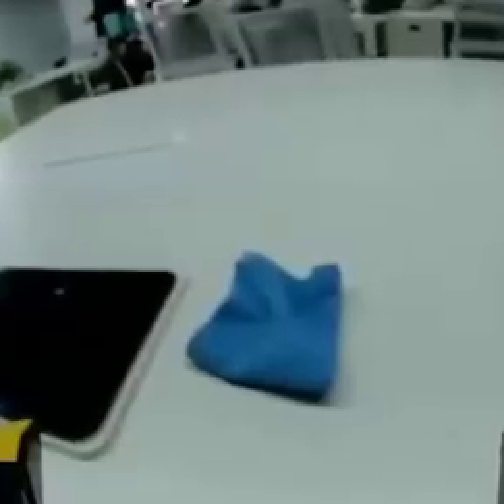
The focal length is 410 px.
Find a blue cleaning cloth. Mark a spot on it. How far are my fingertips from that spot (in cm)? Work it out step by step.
Where the fingertips would meet: pixel (286, 417), depth ≈ 12.8 cm
Blue cleaning cloth: pixel (271, 338), depth ≈ 23.1 cm
Ahead = object depth − fingertip depth = 23.1 − 12.8 = 10.3 cm
Right of the fingertips ≈ 0.0 cm
Down from the fingertips ≈ -0.5 cm
Straight-line distance = √(ahead² + right² + down²) = √(10.3² + 0.0² + (-0.5)²) = 10.3 cm
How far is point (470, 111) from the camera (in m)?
0.569
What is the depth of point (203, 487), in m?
0.176
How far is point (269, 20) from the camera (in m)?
1.617
